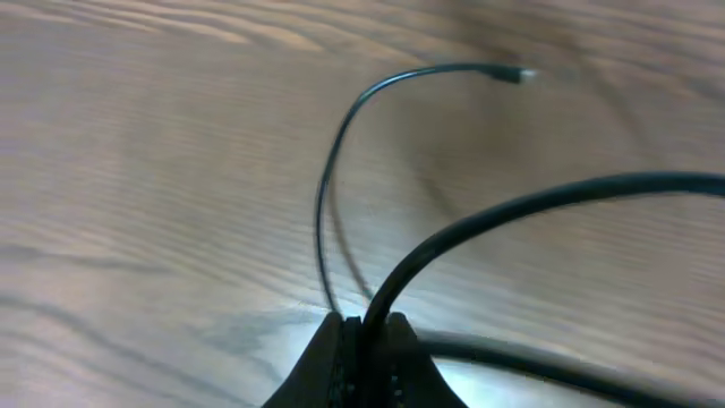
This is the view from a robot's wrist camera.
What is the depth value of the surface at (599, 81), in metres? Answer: The depth is 0.24m.
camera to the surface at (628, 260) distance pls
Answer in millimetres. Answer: Close to 226mm.
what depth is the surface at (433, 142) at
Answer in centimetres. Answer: 25cm.
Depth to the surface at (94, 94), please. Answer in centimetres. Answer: Approximately 29cm.
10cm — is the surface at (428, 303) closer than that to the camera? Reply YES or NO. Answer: NO
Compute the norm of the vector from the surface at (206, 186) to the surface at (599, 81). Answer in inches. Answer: My estimate is 11in.
